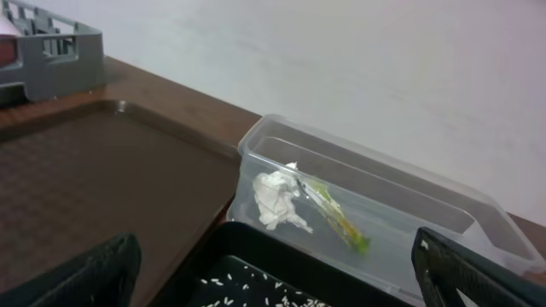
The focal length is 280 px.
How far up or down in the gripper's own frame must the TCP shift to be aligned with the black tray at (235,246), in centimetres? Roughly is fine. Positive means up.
-14
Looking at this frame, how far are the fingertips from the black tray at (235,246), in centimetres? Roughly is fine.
21
